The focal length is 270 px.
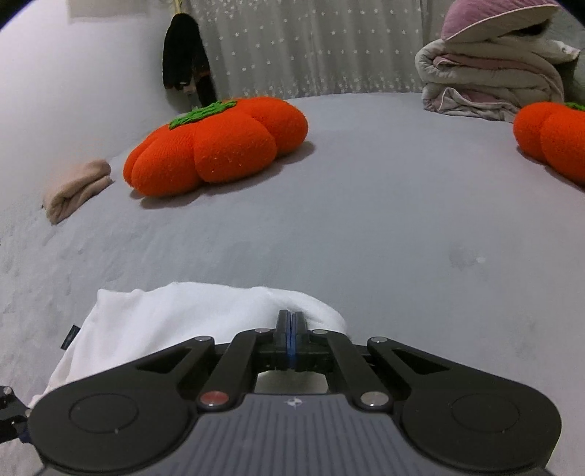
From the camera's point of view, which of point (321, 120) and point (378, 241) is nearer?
point (378, 241)

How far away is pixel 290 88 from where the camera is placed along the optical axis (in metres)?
2.068

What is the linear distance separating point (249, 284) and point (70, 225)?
0.520 m

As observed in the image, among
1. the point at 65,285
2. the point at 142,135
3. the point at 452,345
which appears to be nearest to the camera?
the point at 452,345

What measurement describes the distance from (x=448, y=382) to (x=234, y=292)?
0.132 metres

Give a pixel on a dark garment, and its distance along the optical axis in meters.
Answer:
(187, 70), 1.887 meters

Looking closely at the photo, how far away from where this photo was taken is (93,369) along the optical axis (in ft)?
0.443

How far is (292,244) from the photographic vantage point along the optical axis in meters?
0.261

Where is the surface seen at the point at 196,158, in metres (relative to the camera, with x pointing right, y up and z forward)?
(-0.145, 0.142, 0.373)

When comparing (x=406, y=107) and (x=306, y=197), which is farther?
(x=406, y=107)

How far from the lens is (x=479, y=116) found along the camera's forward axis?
0.583 m

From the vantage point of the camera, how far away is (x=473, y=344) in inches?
5.60

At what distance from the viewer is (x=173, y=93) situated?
6.939ft

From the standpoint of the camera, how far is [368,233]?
0.254m

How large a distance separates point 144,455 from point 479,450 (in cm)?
6.2

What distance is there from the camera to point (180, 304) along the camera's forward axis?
0.559 feet

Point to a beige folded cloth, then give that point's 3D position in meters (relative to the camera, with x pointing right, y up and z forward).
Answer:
(77, 189), at (-0.573, 0.171, 0.539)

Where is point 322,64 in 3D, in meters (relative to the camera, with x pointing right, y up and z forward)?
(0.241, 1.532, 1.813)

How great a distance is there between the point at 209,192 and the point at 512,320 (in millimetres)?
409
